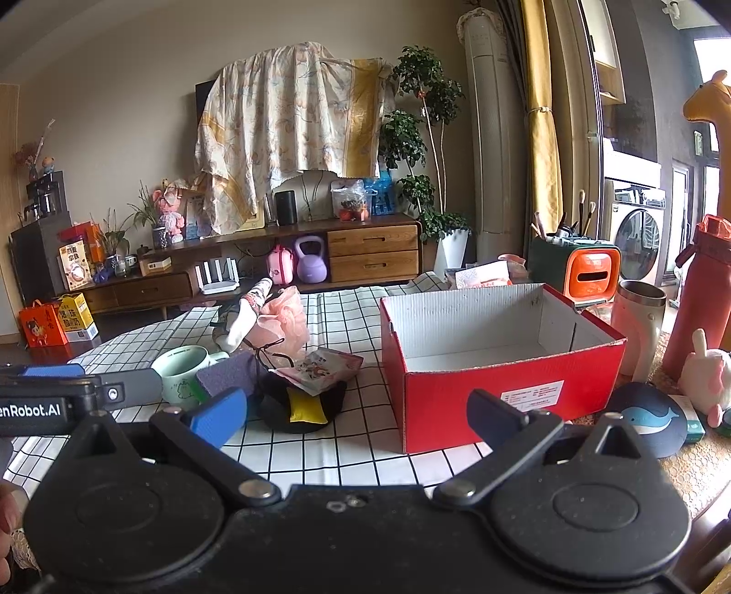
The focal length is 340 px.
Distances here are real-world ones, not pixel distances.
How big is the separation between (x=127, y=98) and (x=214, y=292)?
62.30 inches

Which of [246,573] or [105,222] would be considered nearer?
[246,573]

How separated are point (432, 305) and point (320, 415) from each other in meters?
0.231

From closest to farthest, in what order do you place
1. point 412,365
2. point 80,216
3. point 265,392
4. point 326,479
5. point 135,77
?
point 326,479 → point 265,392 → point 412,365 → point 135,77 → point 80,216

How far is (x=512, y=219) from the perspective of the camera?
173.6cm

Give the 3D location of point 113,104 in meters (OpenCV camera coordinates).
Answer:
(-1.739, -1.458, 1.589)

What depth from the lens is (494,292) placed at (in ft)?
1.629

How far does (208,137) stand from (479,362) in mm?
1908

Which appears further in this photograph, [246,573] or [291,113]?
[291,113]

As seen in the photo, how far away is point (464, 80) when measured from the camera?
173.2cm

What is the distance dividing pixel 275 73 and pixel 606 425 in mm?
2175

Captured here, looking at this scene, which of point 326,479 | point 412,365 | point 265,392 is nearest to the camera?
point 326,479

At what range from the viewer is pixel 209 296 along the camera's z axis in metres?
1.905

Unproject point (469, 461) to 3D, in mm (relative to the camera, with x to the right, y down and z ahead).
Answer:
(117, 160, 323)

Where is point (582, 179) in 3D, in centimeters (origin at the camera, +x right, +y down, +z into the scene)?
(118.4, -69.8, 142.6)

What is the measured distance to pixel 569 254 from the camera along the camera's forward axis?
571 mm

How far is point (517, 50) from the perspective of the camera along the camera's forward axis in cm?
129.5

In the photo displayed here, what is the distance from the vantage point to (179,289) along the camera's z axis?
1830 mm

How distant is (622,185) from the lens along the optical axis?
4.739ft

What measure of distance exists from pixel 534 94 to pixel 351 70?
1063 mm

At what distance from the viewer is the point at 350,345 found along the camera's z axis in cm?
58.1

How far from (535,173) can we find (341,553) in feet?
6.099

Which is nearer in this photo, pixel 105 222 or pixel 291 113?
pixel 291 113
